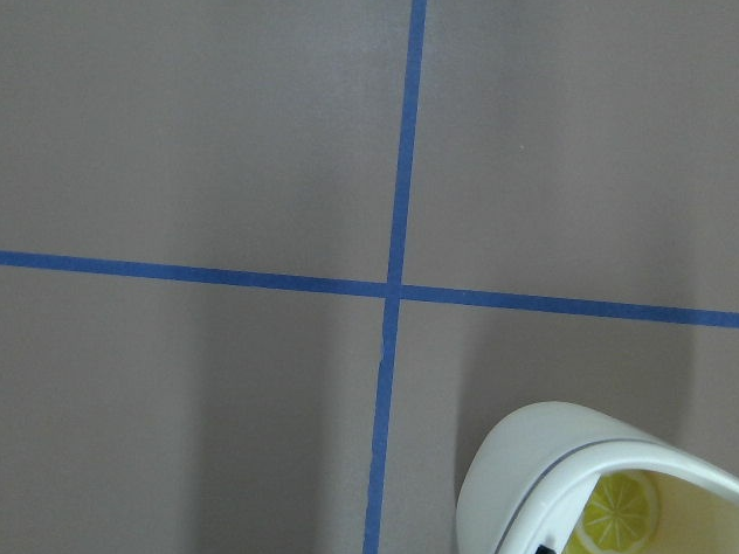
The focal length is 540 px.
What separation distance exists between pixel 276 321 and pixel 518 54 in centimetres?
24.4

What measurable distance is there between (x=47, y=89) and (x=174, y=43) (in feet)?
0.314

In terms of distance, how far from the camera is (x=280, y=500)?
1.190 feet

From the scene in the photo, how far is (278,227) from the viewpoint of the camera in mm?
368

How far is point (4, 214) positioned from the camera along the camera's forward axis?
1.235 feet

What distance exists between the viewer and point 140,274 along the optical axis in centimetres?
37.1

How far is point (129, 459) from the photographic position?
36.8 centimetres

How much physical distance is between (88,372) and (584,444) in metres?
0.316

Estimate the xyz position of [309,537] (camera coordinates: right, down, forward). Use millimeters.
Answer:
(-40, 173, 361)

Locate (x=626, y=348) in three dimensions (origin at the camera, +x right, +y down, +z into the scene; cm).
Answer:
(16.9, 4.7, 35.6)

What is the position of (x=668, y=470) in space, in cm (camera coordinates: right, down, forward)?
(12.2, 7.9, 22.0)

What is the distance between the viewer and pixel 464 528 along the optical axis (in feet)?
0.987

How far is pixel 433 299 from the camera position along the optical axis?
36.2 cm

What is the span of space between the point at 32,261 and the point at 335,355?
22.0 centimetres

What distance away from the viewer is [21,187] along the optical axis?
1.235 feet

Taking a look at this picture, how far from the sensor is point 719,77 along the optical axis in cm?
35.8

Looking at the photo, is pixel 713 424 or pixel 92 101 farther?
pixel 92 101

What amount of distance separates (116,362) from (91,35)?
0.752 feet

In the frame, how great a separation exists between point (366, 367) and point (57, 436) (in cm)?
21.7

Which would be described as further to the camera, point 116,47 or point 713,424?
point 116,47
